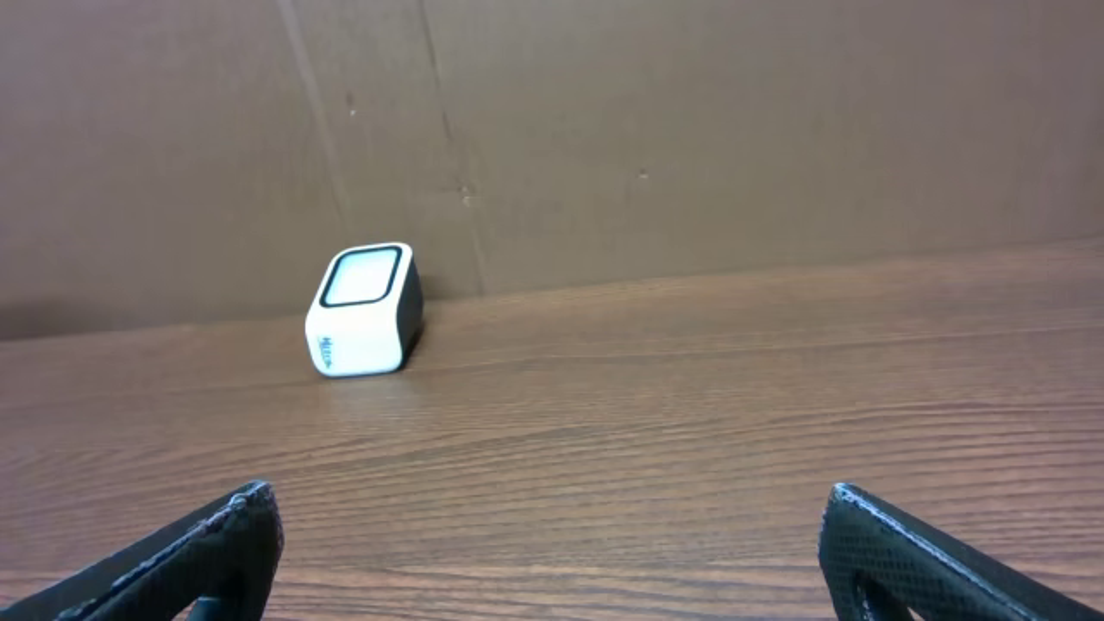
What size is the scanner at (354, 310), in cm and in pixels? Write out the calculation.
Actual span ≈ 11.0 cm
Edges: (307, 315), (422, 305)
Span in the image = sqrt((422 - 307)^2 + (315 - 305)^2) = 115 px
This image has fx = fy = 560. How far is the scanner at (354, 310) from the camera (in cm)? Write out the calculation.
Distance = focal length * actual span / span in the image = 560 * 11.0 / 115 = 53.6 cm
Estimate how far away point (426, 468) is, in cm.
39.5
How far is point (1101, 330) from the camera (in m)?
0.422
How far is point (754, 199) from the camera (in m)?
0.579
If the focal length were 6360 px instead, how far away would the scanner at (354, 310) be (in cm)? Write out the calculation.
Distance = focal length * actual span / span in the image = 6360 * 11.0 / 115 = 608.3 cm
